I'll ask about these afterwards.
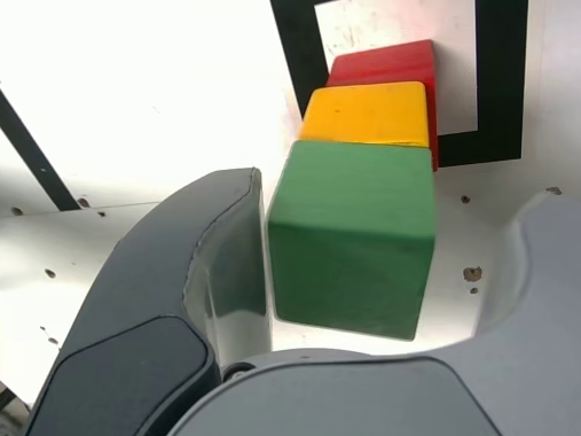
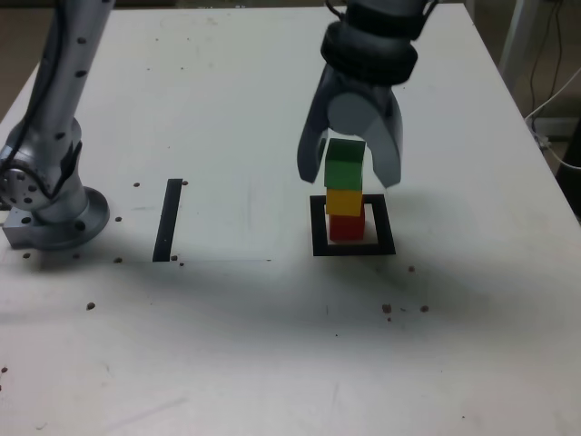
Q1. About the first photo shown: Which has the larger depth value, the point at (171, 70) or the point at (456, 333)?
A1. The point at (456, 333)

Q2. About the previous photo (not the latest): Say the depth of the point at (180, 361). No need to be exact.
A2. 66 mm

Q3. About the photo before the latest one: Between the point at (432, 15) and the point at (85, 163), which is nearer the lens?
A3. The point at (432, 15)

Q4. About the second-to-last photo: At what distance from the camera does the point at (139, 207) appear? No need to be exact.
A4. 286 mm

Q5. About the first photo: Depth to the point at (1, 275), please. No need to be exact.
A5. 377 mm

